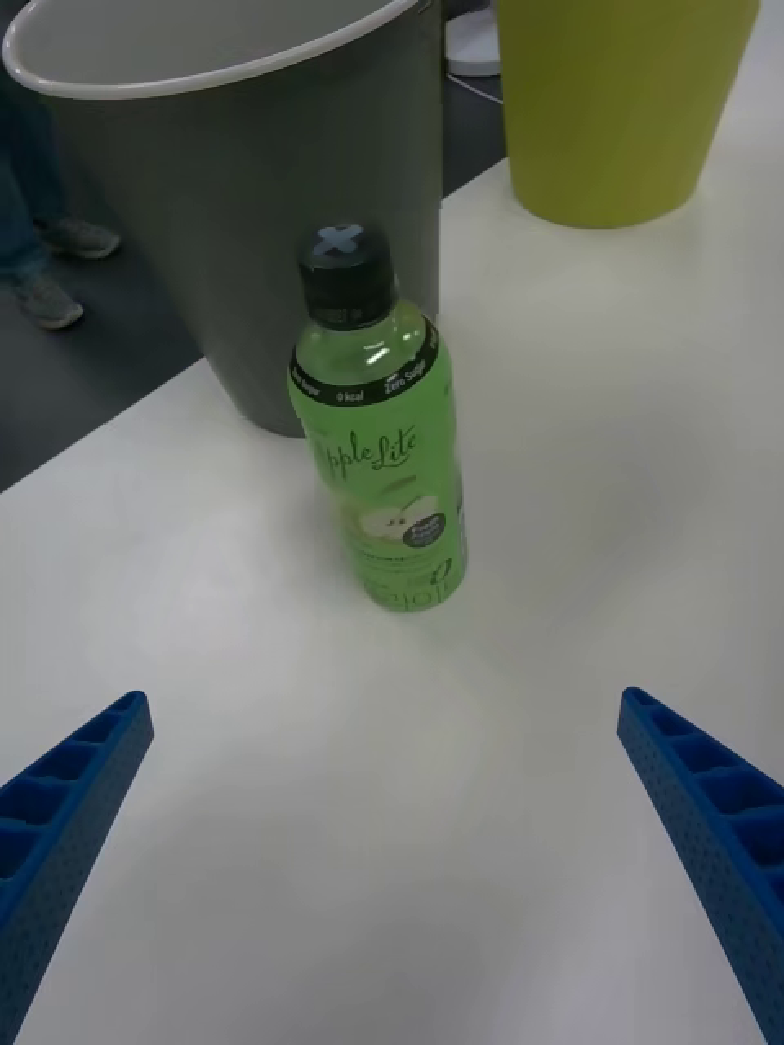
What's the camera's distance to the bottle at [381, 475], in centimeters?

around 25.1 centimeters

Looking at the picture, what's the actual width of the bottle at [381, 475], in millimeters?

around 59 millimeters

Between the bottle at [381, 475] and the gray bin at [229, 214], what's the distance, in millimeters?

around 144 millimeters

